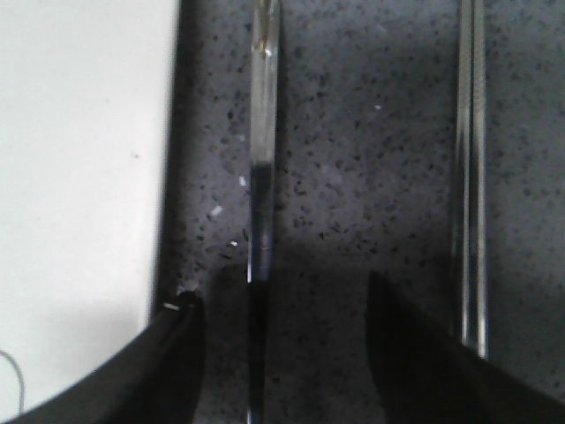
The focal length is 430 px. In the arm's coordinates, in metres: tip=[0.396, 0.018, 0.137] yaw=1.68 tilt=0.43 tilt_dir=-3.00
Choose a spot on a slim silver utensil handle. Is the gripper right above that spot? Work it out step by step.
Slim silver utensil handle: at (264, 168)
Where the gripper would land: (291, 309)
Offset right in the image ≈ -0.007 m
Offset up in the image ≈ 0.044 m
Image right, in the arm's axes = (cos(yaw), sin(yaw)) = (cos(1.68), sin(1.68)) = (-0.109, 0.994)
Image up, in the arm's axes = (-sin(yaw), cos(yaw)) = (-0.994, -0.109)
Move = offset right · image right + offset up · image up = -0.007 · (-0.109, 0.994) + 0.044 · (-0.994, -0.109) = (-0.043, -0.012) m
Goal = tip + move = (0.396, 0.018) + (-0.043, -0.012) = (0.353, 0.006) m
Distance to move = √((-0.043)² + (-0.012)²) = 0.045 m
Lined up (within 0.02 m)? 0.045 ≥ 0.02, so no
